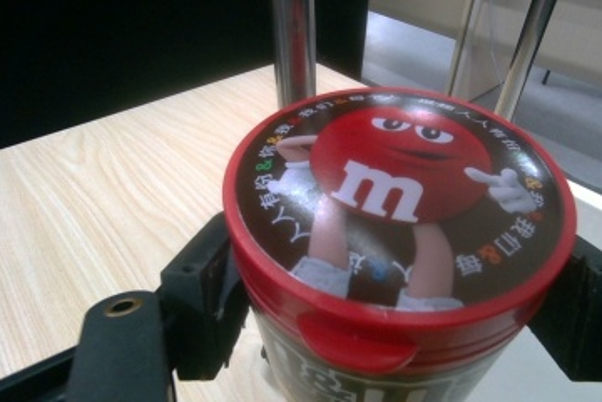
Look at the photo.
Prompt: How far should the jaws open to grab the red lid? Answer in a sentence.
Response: The real width of the red lid is roughly 2.4 inches.

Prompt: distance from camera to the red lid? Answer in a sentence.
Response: The depth of the red lid is 2.5 inches.

